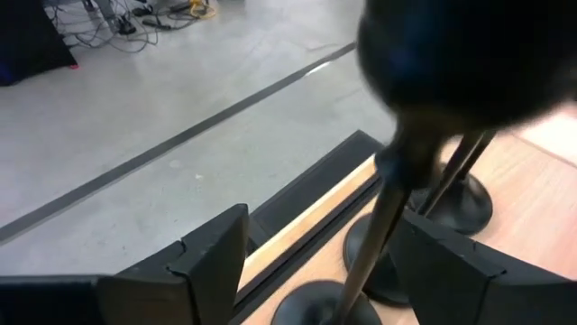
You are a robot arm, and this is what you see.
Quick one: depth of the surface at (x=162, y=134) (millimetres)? ~1548 mm.
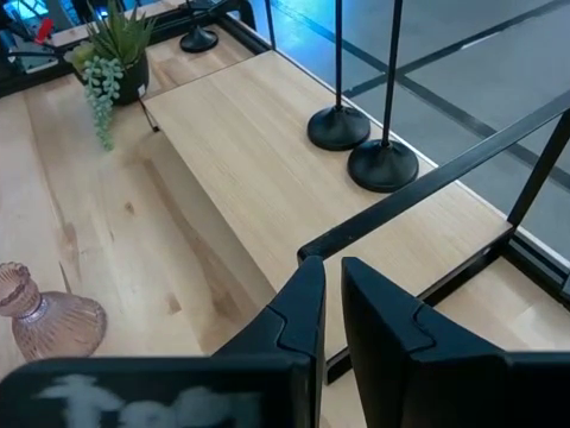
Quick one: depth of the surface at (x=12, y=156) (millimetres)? ~537 mm.
